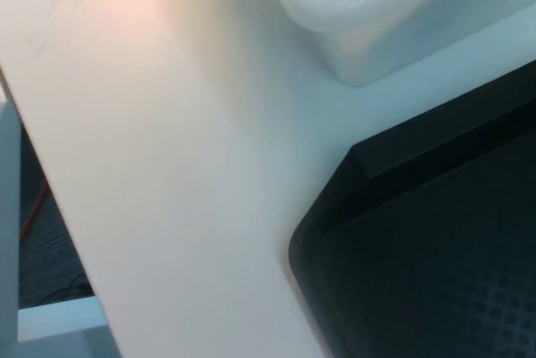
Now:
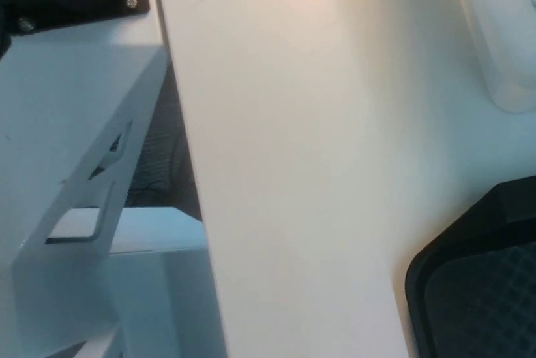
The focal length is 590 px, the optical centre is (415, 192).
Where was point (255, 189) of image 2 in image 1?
[125, 212]
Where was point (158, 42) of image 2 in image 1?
[2, 100]
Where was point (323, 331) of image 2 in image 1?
[221, 329]
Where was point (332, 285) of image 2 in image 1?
[220, 283]
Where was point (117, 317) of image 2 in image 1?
out of view
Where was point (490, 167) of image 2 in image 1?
[350, 138]
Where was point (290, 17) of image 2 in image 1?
[128, 48]
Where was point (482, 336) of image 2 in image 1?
[375, 291]
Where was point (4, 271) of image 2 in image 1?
out of view
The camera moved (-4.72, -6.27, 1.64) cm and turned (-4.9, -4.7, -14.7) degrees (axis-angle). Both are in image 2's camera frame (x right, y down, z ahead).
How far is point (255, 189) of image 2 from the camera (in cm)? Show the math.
Match in image 1: (125, 212)
Lens distortion: small
With the camera's turn undone = (125, 212) rotated by (4.9, 4.7, 14.7) degrees = (191, 96)
Shift in y = 96 − 189 = -93 px
Pixels from centre = 96 − 192 = -96 px
Depth = (focal length × move down − pixels from centre × move ahead) / shift = (590 × (-6.27) − (-96) × 1.64) / (-93) = (-3699.3 − (-157.44)) / (-93) = -3541.86 / (-93) = 38.1 cm
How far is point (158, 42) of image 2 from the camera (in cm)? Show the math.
Match in image 1: (2, 100)
Lens distortion: small
With the camera's turn undone = (2, 100) rotated by (4.9, 4.7, 14.7) degrees = (103, -40)
Shift in y = -40 − 42 = -82 px
Pixels from centre = -40 − 192 = -232 px
Depth = (focal length × move down − pixels from centre × move ahead) / shift = (590 × (-6.27) − (-232) × 1.64) / (-82) = (-3699.3 − (-380.48)) / (-82) = -3318.82 / (-82) = 40.5 cm
